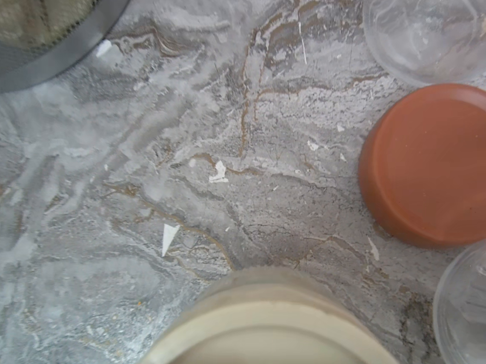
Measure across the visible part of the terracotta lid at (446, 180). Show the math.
Real size: about 8.1 cm
Endpoints: (436, 85), (454, 245)
Size in the image = sqrt((454 - 436)^2 + (245 - 85)^2) = 161 px
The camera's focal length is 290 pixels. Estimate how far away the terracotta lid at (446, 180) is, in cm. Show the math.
Distance from the camera = focal length * real size / size in the image = 290 * 8.1 / 161 = 14.6 cm
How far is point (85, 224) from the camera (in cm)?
18.8
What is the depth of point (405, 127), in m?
0.154
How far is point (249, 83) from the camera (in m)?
0.185
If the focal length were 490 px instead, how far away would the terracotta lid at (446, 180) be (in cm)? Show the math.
Distance from the camera = focal length * real size / size in the image = 490 * 8.1 / 161 = 24.7 cm
